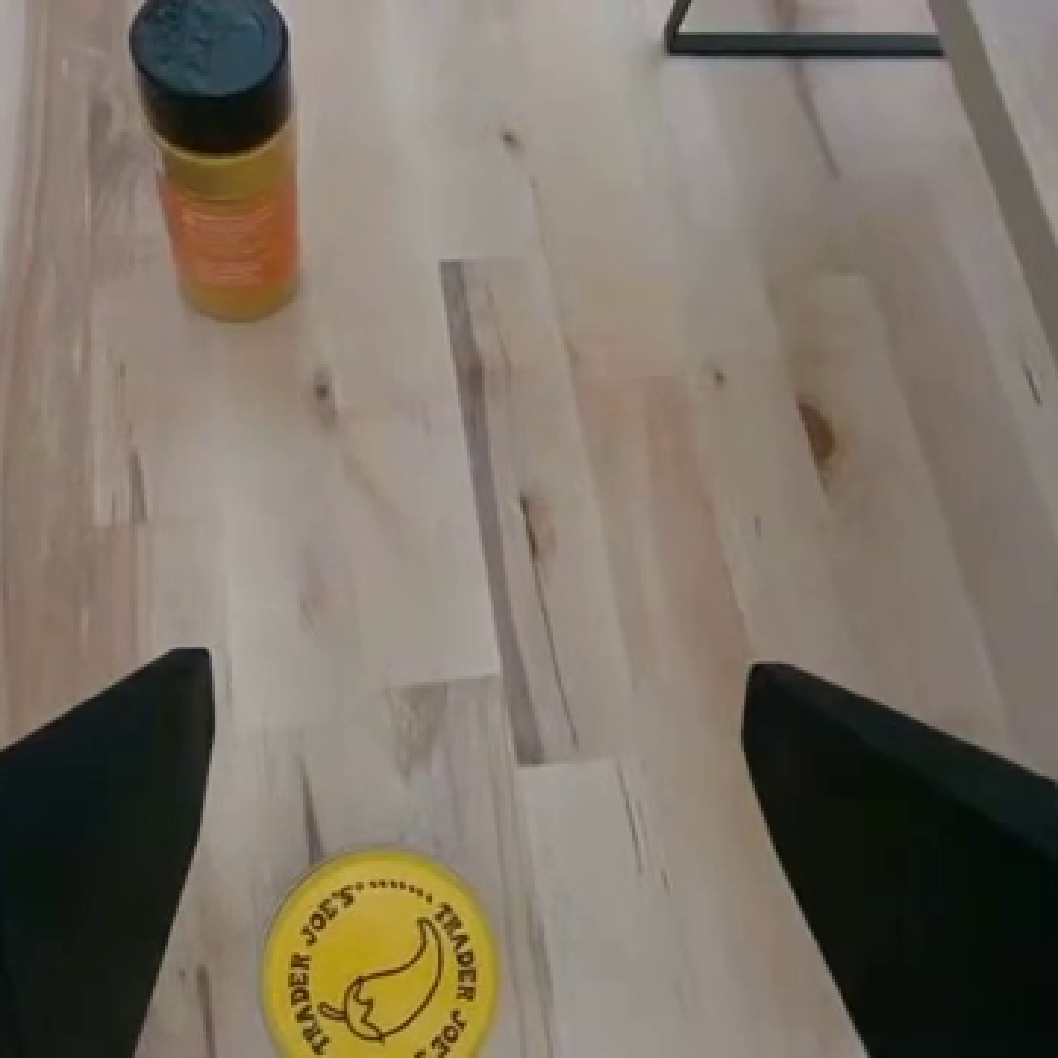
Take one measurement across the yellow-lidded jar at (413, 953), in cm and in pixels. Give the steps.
Actual size ≈ 4.8 cm
Edge pixels: (263, 953), (498, 953)
Apparent size = 498 - 263 = 235 px
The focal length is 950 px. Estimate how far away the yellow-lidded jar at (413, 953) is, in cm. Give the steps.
Depth = focal length × actual size / apparent size = 950 × 4.8 / 235 = 19.4 cm
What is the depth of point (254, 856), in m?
0.300
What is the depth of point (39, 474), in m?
0.337
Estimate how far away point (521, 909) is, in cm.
30.1
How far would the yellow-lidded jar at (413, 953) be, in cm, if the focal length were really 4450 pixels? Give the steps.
Depth = focal length × actual size / apparent size = 4450 × 4.8 / 235 = 90.9 cm
